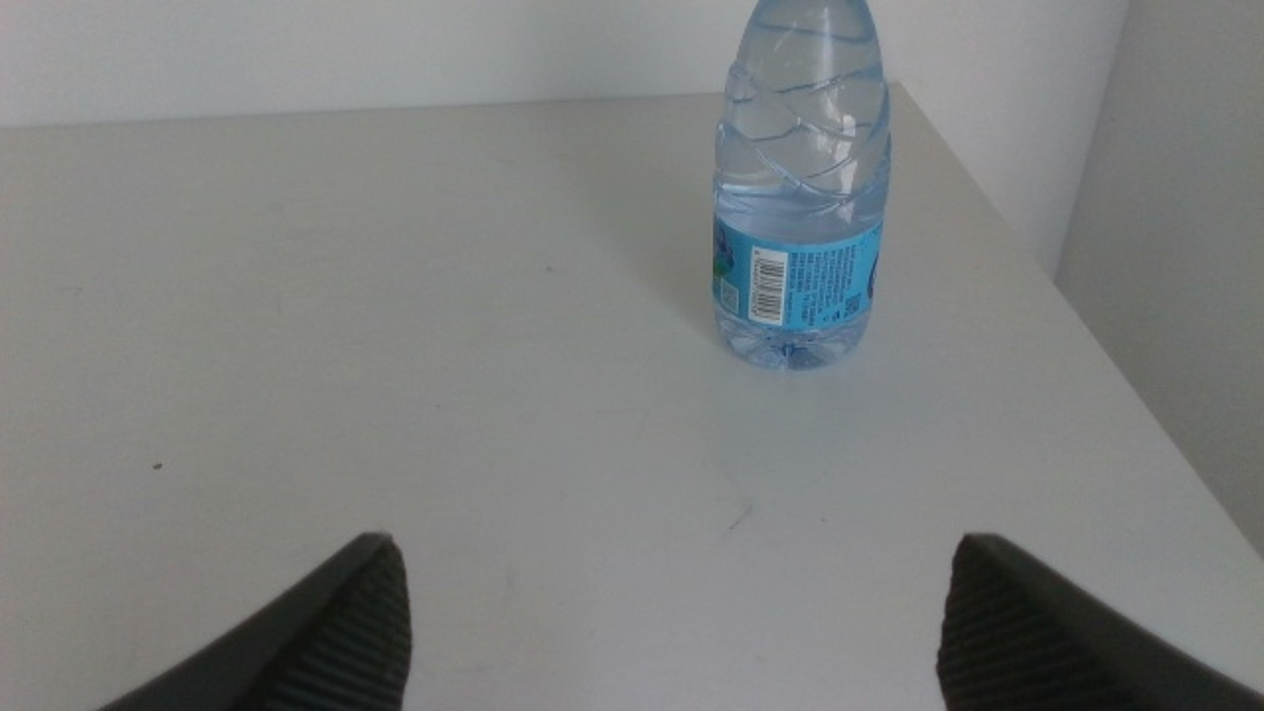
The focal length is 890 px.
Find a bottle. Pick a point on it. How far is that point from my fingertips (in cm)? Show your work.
Where the fingertips would meet: pixel (681, 592), depth: about 11.9 cm
Bottle: pixel (804, 125), depth: about 30.8 cm
Ahead = object depth - fingertip depth = 30.8 - 11.9 = 18.9 cm
Right of the fingertips: about 5.3 cm
Down from the fingertips: about -11.1 cm
Total distance = sqrt(ahead^2 + right^2 + down^2) = sqrt(18.9^2 + 5.3^2 + (-11.1)^2) = 22.6 cm
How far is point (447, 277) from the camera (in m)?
0.437
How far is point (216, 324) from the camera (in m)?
0.409
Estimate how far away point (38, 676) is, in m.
0.264
